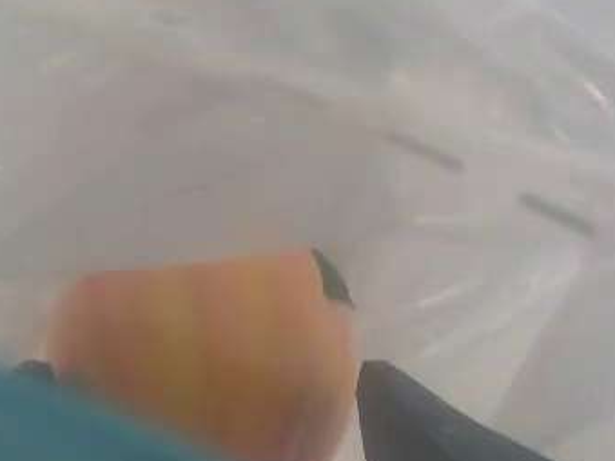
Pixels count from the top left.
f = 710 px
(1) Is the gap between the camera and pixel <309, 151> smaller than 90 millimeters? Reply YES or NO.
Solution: NO
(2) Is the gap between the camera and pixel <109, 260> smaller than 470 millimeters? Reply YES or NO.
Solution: YES
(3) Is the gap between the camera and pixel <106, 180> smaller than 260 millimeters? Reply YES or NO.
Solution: YES
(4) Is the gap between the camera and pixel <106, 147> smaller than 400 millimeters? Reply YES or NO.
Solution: YES
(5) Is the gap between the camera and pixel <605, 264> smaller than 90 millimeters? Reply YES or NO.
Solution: NO
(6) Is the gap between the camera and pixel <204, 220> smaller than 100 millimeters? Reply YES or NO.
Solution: NO
